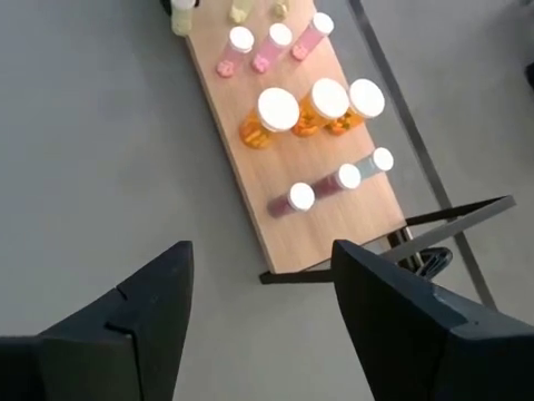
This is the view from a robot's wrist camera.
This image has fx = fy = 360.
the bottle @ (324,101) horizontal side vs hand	right
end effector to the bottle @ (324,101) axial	11.4 inches
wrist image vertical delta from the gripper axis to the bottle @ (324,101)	up: 0.8 inches
